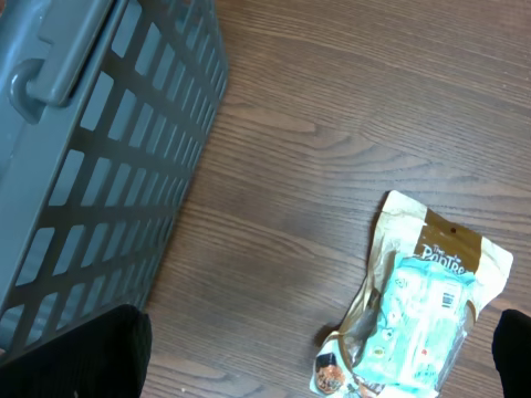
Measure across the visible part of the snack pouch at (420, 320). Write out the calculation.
Actual size ≈ 11.1 cm
Opposite edges: (358, 292), (463, 339)
Apparent size = sqrt((463 - 358)^2 + (339 - 292)^2) = 115 px
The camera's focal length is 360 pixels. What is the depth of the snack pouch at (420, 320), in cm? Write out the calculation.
Depth = focal length * actual size / apparent size = 360 * 11.1 / 115 = 34.7 cm
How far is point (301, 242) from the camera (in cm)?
39.0
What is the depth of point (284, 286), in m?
0.388
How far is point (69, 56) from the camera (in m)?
0.127
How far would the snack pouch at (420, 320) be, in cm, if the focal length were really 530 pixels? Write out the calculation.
Depth = focal length * actual size / apparent size = 530 * 11.1 / 115 = 51.2 cm
